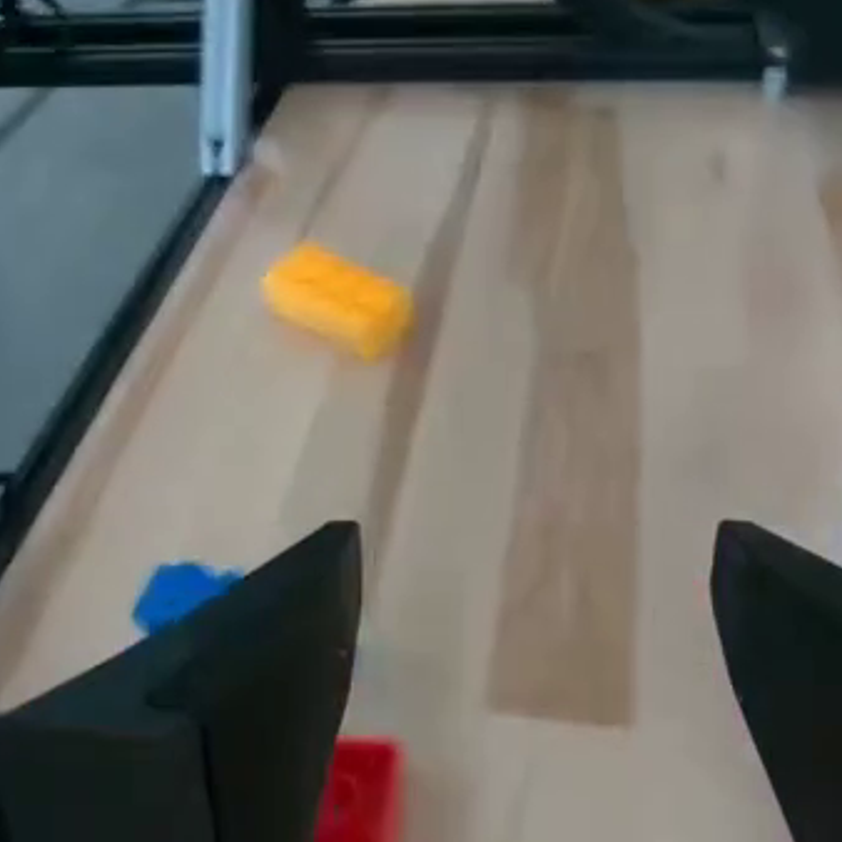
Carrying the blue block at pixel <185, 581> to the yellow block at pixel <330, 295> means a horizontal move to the right in the frame.
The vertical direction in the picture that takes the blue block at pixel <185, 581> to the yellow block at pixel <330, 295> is up.
